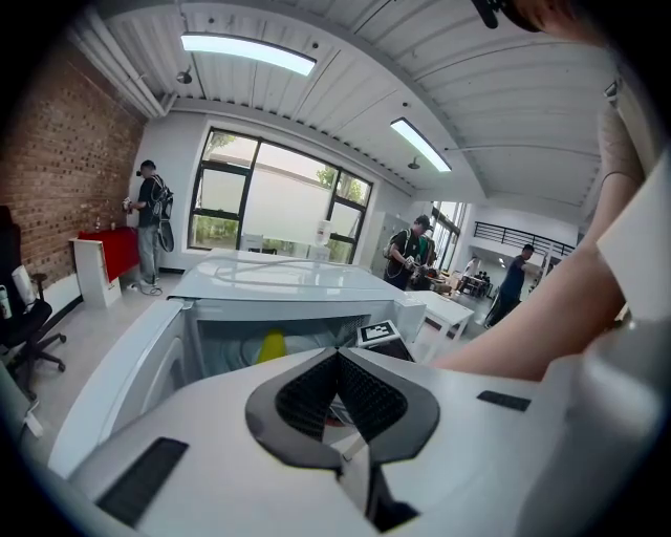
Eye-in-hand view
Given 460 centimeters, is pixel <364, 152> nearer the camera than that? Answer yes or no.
yes
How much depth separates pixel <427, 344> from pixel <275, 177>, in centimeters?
56 centimeters
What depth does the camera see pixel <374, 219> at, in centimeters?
343 centimeters
